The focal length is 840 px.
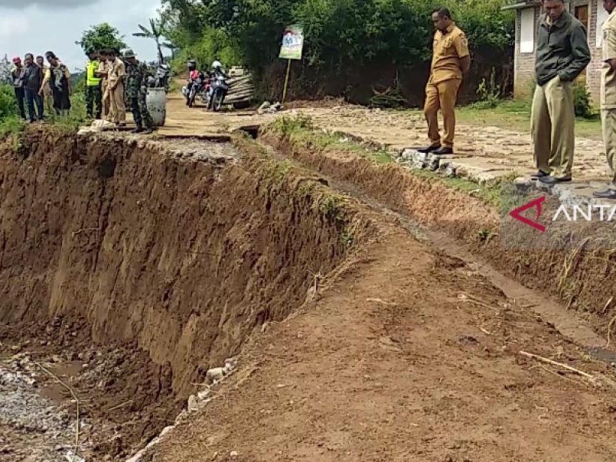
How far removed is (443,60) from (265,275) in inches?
128

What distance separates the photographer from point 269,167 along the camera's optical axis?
10982 millimetres

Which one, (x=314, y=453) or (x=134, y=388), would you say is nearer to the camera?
(x=314, y=453)

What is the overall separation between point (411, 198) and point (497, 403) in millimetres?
5091

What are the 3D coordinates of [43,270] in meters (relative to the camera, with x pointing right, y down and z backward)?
(-4.95, 0.74, -15.91)

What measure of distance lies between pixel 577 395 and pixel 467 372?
0.61 metres

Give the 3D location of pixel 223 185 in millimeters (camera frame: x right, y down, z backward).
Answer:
(-1178, -639, -11804)

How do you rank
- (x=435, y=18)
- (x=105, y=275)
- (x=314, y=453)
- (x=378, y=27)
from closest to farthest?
(x=314, y=453), (x=435, y=18), (x=105, y=275), (x=378, y=27)

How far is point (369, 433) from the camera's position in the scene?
401 centimetres

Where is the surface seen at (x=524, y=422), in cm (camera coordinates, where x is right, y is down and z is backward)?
(105, 93, -406)

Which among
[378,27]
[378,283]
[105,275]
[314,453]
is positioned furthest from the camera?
[378,27]

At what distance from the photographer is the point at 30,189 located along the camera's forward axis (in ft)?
53.7

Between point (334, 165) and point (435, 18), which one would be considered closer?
point (435, 18)

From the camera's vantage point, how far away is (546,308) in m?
6.15

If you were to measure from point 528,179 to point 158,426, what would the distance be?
5234 millimetres

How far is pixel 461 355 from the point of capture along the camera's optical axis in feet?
16.4

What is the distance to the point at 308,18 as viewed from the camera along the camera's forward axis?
21.3 meters

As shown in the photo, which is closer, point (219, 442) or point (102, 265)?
point (219, 442)

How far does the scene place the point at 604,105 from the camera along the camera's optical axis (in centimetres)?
654

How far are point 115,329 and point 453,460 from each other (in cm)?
1041

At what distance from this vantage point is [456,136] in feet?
42.9

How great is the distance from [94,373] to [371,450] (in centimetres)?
967

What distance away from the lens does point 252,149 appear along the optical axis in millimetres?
13228
